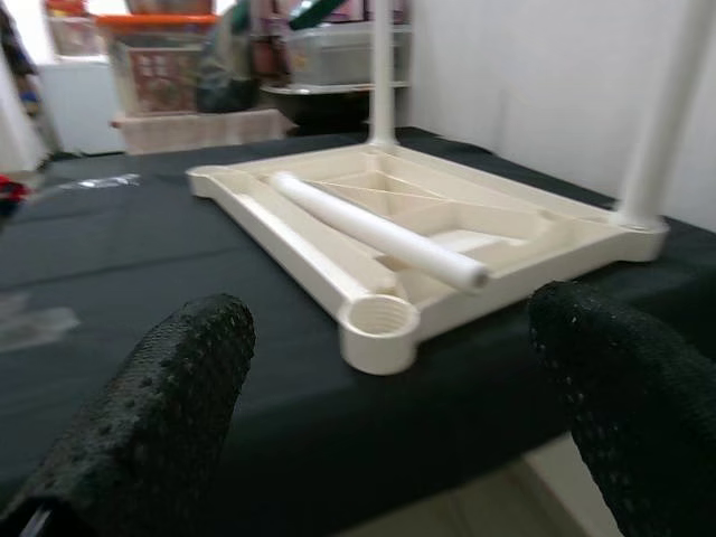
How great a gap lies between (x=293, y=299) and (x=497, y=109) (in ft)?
2.114

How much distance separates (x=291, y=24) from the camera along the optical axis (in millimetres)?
1167

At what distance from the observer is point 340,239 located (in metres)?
0.420

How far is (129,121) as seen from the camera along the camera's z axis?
129.9 centimetres

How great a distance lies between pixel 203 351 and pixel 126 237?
557 mm

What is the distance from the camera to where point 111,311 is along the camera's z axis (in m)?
0.414

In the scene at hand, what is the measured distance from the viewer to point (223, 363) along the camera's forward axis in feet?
0.273

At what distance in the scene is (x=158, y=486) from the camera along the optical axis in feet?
0.201

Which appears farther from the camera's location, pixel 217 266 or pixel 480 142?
pixel 480 142

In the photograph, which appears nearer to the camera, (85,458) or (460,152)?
(85,458)

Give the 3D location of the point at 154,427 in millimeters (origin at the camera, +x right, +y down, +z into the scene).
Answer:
(-27, 21, 60)

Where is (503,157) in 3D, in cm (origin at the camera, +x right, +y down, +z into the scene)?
(27.2, -21.6, 87.0)

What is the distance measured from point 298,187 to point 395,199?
0.120 meters

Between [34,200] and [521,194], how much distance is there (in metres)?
0.719

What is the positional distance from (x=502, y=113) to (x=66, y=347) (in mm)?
785

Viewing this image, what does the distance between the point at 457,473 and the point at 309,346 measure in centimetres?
14.4

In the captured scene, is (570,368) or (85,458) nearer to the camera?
(85,458)

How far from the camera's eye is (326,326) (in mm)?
382

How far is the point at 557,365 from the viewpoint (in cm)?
8.9

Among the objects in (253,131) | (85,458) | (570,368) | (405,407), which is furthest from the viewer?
(253,131)

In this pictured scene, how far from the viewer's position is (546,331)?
0.092 m

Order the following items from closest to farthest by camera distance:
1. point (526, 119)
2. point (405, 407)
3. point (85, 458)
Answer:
point (85, 458) < point (405, 407) < point (526, 119)

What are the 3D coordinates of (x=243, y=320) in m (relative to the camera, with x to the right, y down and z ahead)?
(-0.025, 0.011, 0.096)
